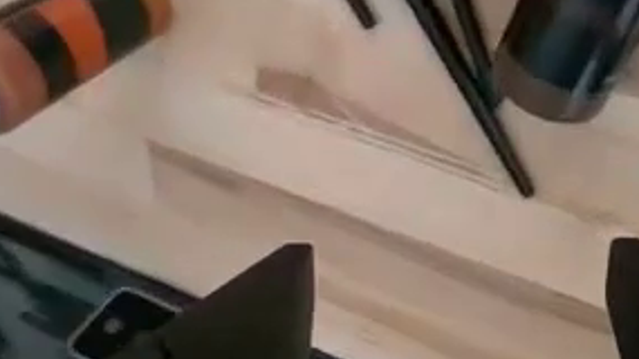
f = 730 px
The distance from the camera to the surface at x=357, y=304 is 0.35 meters.
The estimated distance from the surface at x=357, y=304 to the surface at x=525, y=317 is 0.09 meters.
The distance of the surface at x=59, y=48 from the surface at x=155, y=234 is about 0.18 meters.
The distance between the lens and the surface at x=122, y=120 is 0.36 meters.
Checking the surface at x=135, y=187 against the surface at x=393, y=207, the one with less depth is the surface at x=393, y=207.
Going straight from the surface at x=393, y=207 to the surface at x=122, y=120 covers 0.14 meters.
